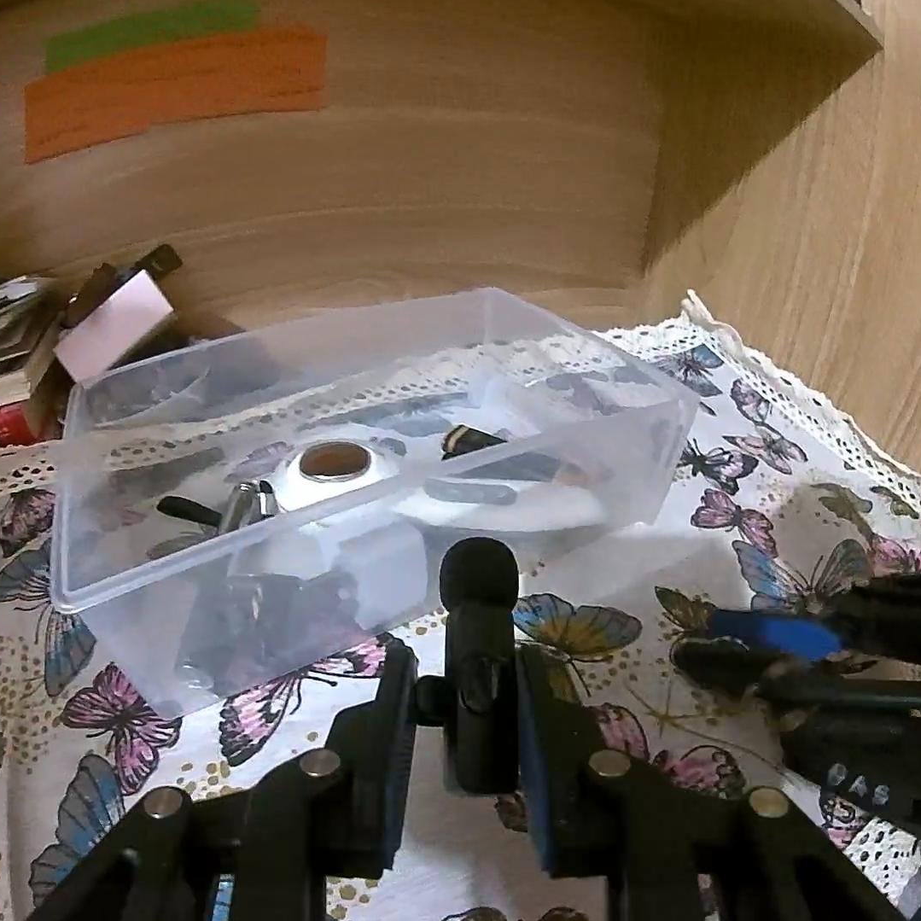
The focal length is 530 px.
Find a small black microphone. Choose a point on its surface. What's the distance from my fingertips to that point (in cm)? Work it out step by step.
Where the fingertips would meet: pixel (466, 669), depth ≈ 13.1 cm
Small black microphone: pixel (480, 612), depth ≈ 11.9 cm
Ahead = object depth − fingertip depth = 11.9 − 13.1 = -1.2 cm
Right of the fingertips ≈ 0.3 cm
Down from the fingertips ≈ -1.7 cm
Distance = √(ahead² + right² + down²) = √((-1.2)² + 0.3² + (-1.7)²) = 2.1 cm
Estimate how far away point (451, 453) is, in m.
0.278
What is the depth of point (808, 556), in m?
0.251
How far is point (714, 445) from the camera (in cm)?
32.9
